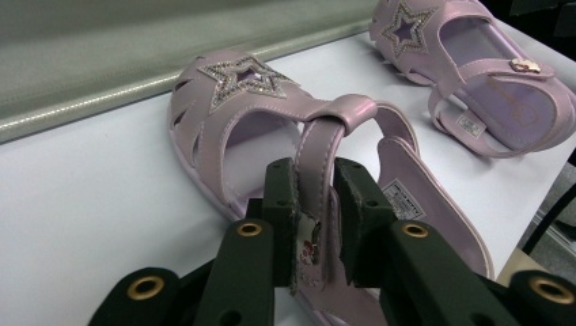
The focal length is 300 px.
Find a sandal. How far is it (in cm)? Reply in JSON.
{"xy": [520, 98], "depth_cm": 21.0}
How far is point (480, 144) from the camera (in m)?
0.222
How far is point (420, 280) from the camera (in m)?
0.049
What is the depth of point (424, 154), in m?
0.208
